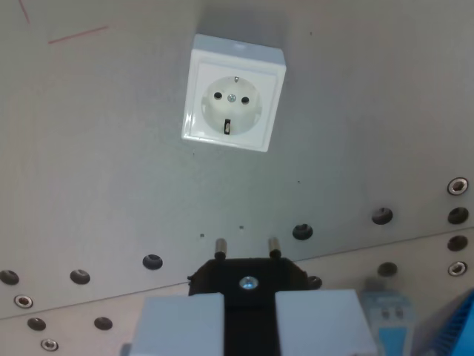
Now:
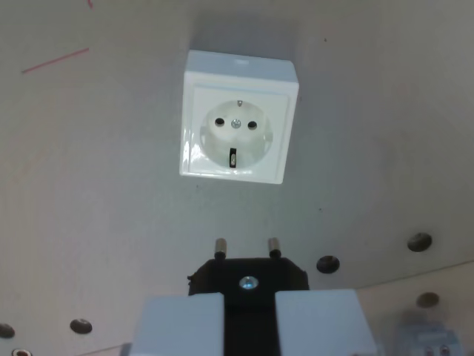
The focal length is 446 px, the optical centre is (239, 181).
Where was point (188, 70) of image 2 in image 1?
[195, 48]
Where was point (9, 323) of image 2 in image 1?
[15, 271]
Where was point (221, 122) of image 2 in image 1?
[219, 95]
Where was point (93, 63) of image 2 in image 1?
[112, 39]
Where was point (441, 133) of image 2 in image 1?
[404, 120]
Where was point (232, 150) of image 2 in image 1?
[226, 120]
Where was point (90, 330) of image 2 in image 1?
[88, 281]
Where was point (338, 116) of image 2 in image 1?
[318, 99]
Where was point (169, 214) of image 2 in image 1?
[167, 178]
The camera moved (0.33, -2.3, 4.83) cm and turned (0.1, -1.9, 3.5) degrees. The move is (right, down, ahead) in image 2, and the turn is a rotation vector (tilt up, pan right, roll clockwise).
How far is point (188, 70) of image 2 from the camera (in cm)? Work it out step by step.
Same point in image 1: (195, 48)
Lens distortion: small
With the camera's turn undone = (195, 48) rotated by (-0.1, 1.9, -3.5) degrees = (202, 52)
Shift in y = 52 - 70 = -18 px
Pixels from centre = 52 - 181 = -129 px
Depth = (focal length * move down - pixels from centre * move ahead) / shift = (446 * (-2.3) - (-129) * 4.83) / (-18) = (-1025.8 - (-623.07)) / (-18) = -402.73 / (-18) = 22.4 cm
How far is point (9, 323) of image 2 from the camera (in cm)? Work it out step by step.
Same point in image 1: (15, 271)
Lens distortion: small
With the camera's turn undone = (15, 271) rotated by (-0.1, 1.9, -3.5) degrees = (39, 283)
Shift in y = 283 - 323 = -40 px
Pixels from centre = 283 - 181 = 102 px
Depth = (focal length * move down - pixels from centre * move ahead) / shift = (446 * (-2.3) - 102 * 4.83) / (-40) = (-1025.8 - 492.66) / (-40) = -1518.46 / (-40) = 38.0 cm
